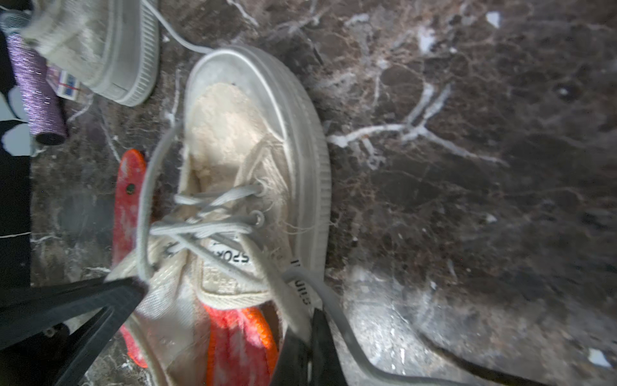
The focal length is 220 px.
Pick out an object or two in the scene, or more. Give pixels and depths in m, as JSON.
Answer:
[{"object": "white tongue label", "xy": [230, 257], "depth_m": 0.115}, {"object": "cream sneaker", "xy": [253, 133], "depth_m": 0.126}, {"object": "white strip", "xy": [290, 310], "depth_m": 0.085}]

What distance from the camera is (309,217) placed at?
12.5 centimetres

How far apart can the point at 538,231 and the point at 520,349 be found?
0.056m

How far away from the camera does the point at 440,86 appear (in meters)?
0.123

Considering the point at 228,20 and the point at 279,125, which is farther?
the point at 228,20

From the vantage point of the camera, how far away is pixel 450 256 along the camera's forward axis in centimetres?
12.1

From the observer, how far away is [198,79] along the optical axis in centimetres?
13.8

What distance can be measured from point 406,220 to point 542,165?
6.6cm

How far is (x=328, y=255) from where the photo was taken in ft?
0.503

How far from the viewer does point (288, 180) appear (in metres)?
0.118

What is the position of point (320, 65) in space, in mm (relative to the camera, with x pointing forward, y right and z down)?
(155, 11, -89)

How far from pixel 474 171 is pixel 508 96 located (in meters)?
0.037

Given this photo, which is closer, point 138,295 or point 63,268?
point 138,295

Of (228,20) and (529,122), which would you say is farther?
(228,20)

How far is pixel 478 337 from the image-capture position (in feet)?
0.379

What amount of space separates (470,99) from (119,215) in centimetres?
35.1

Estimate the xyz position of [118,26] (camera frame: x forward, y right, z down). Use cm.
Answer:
(20.8, -18.0, -15.5)

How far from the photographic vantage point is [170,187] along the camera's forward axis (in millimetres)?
236
